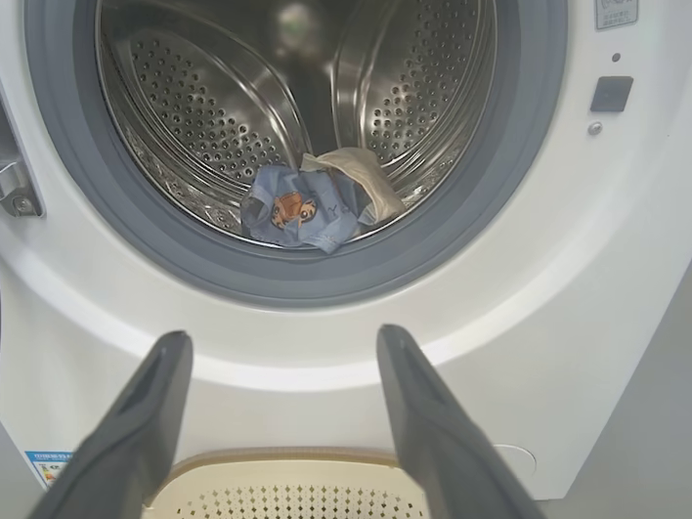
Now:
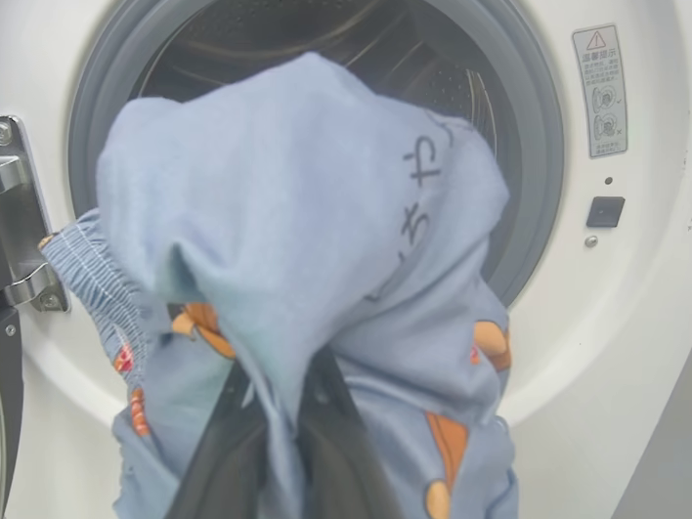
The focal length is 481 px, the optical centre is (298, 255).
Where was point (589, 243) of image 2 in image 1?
[593, 131]
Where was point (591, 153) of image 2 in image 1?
[598, 25]
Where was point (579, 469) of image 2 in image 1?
[574, 374]
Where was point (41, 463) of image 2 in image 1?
[33, 373]
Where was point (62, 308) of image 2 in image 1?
[36, 213]
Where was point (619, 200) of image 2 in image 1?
[626, 81]
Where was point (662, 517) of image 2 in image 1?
[660, 430]
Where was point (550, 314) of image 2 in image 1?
[549, 211]
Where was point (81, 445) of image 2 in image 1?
[70, 354]
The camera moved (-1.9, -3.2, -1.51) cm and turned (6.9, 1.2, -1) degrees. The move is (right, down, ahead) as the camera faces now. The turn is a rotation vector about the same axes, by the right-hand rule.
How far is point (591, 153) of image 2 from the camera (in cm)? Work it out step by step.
In image 1: (598, 25)
Lens distortion: too large to triangulate
Depth ≈ 31.6 cm
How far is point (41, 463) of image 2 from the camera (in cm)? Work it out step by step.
In image 1: (33, 373)
Lens distortion: small
Without the rotation = (33, 373) rotated by (-6.9, -1.2, 1) degrees = (7, 433)
Parallax in x = 7 − 41 = -34 px
Pixels from centre = 7 − 298 = -291 px
Depth = (focal length × move right − pixels from centre × move ahead) ÷ parallax = (481 × (-1.9) − (-291) × (-1.51)) ÷ (-34) = (-913.9 − 439.41) ÷ (-34) = -1353.31 ÷ (-34) = 39.8 cm
